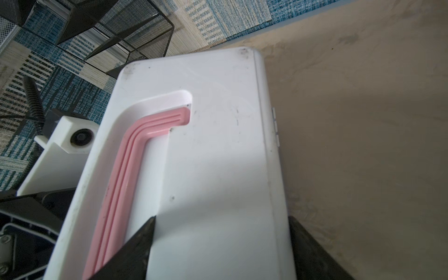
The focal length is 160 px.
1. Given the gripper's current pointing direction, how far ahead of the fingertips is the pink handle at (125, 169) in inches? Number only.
1.2
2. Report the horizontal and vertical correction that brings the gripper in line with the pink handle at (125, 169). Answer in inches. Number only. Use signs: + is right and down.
-2.6, -0.7
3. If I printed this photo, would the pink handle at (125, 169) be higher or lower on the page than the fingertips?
higher
